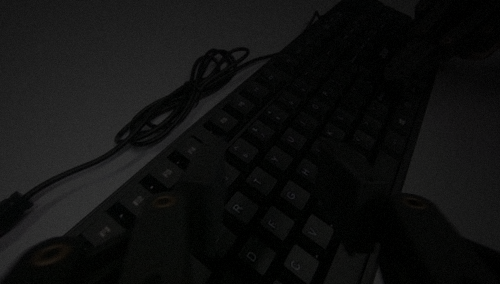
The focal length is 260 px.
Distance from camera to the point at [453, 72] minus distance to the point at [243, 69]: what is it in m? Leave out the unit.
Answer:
0.056
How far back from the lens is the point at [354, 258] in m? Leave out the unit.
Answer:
0.127
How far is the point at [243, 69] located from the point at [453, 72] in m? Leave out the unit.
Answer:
0.238
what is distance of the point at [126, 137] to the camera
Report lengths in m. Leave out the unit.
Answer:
0.155
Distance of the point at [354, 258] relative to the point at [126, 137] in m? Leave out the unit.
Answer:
0.143
